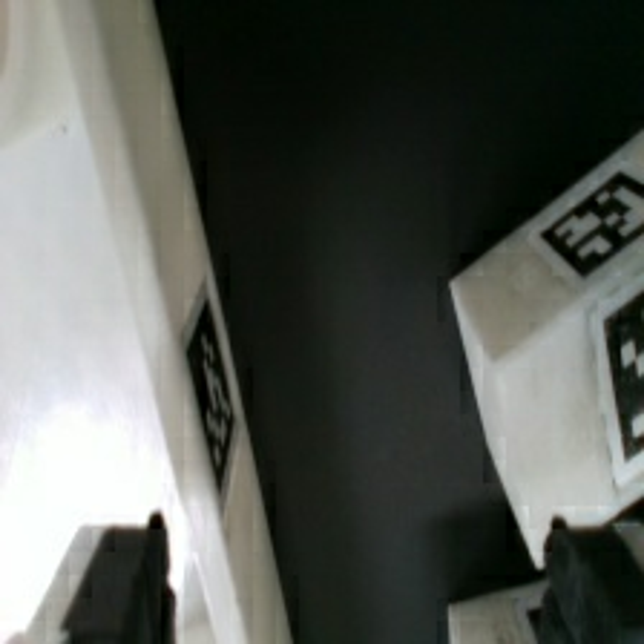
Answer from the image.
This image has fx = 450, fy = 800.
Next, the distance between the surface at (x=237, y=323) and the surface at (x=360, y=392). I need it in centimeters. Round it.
3 centimeters.
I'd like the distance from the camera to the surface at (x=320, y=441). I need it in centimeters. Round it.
12 centimeters.
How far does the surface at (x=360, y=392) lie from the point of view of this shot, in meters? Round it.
0.12 meters.
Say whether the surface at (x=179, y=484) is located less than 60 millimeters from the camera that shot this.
No.
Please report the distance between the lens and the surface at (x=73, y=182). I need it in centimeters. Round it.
11 centimeters.
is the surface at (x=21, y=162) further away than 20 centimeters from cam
No.
